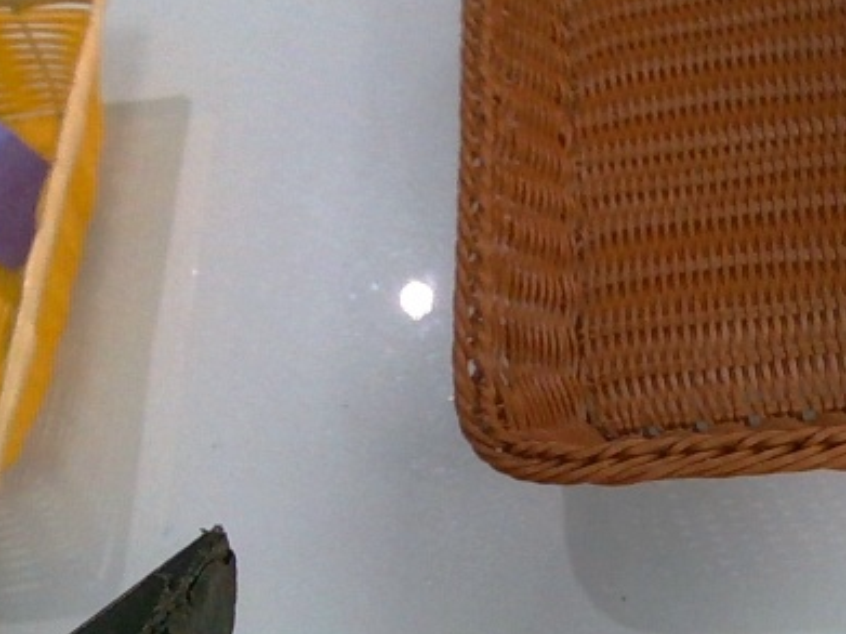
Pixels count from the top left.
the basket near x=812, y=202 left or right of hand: right
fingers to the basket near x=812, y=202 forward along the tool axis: 283mm
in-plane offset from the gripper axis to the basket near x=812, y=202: right 116mm, then down 54mm
